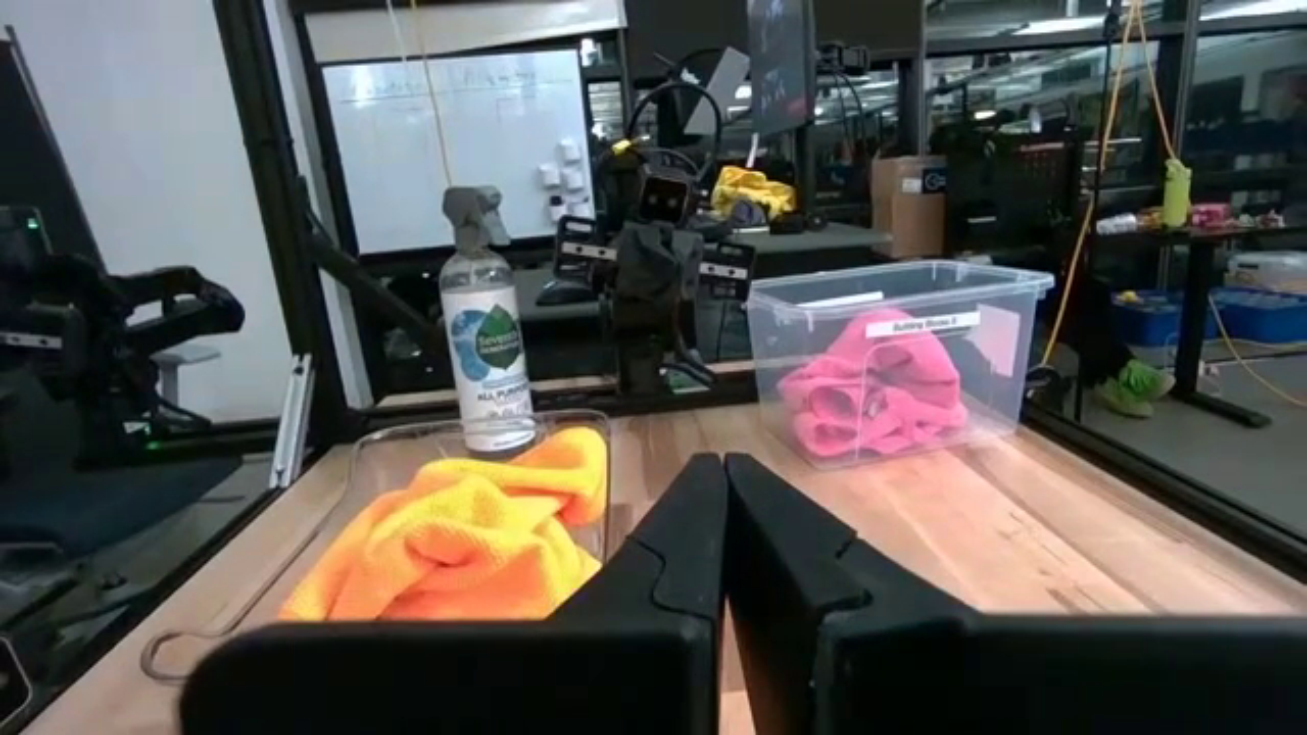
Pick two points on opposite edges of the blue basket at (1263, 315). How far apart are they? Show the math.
Actual size ≈ 26.6 cm
Opposite edges: (1260, 290), (1260, 341)
Size in the image = 341 - 290 = 51 px
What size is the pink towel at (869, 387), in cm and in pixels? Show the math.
Actual size ≈ 13.9 cm
Opposite edges: (795, 415), (948, 359)
Size in the image = sqrt((948 - 795)^2 + (415 - 359)^2) = 163 px
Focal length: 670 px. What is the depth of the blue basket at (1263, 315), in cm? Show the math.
Distance from the camera = focal length * actual size / size in the image = 670 * 26.6 / 51 = 349.5 cm
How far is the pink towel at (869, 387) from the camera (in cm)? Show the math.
Distance from the camera = focal length * actual size / size in the image = 670 * 13.9 / 163 = 57.1 cm
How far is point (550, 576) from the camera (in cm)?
28.9
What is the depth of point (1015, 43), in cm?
307.8
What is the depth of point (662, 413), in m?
0.773
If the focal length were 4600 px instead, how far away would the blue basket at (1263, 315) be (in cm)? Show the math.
Distance from the camera = focal length * actual size / size in the image = 4600 * 26.6 / 51 = 2399.2 cm
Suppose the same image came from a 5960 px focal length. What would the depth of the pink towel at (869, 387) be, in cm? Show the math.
Distance from the camera = focal length * actual size / size in the image = 5960 * 13.9 / 163 = 508.2 cm
